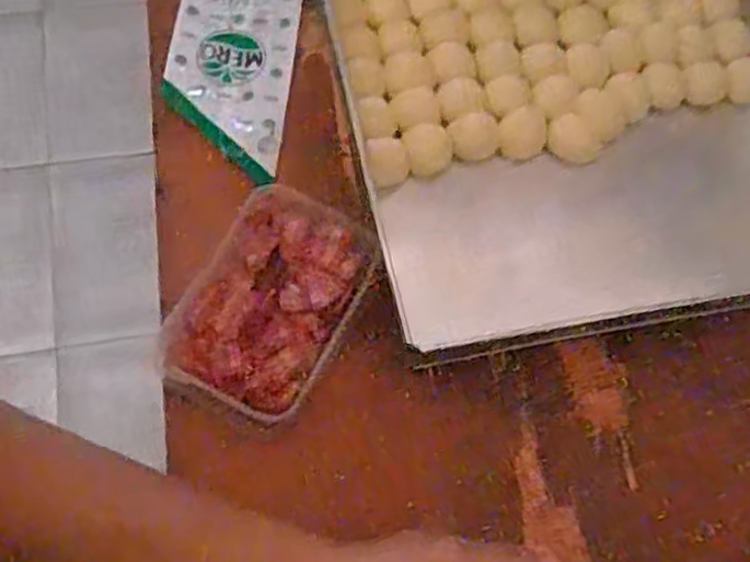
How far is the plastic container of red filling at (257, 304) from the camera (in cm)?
60.1
